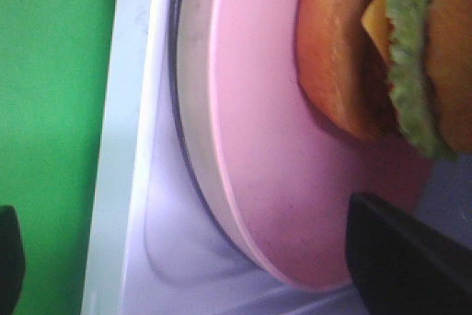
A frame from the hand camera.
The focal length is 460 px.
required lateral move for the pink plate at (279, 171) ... right
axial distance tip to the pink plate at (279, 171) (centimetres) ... 9.8
